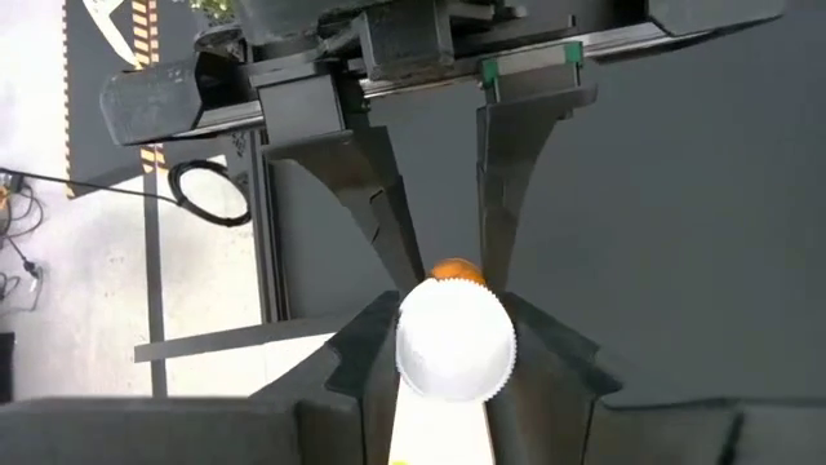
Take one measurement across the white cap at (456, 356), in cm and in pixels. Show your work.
Real size ≈ 2.4 cm
Edge pixels: (456, 279), (456, 401)
Size in pixels = 401 - 279 = 122 px
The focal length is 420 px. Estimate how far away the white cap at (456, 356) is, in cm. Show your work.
Distance = focal length × real size / size in pixels = 420 × 2.4 / 122 = 8.3 cm
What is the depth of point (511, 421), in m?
0.36
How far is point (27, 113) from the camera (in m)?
2.03
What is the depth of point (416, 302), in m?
0.09
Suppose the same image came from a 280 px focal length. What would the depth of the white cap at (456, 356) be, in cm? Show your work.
Distance = focal length × real size / size in pixels = 280 × 2.4 / 122 = 5.5 cm
